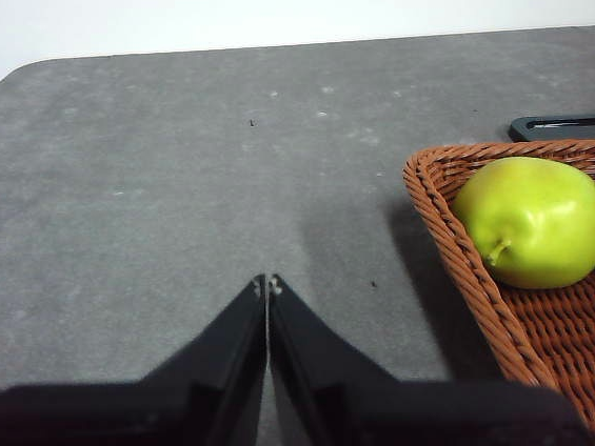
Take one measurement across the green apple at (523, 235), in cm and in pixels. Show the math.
Actual span ≈ 7.1 cm
Opposite edges: (523, 157), (523, 288)
Span in the image = 288 − 157 = 131 px
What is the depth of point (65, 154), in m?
0.47
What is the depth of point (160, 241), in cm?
34.6
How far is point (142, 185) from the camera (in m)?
0.41
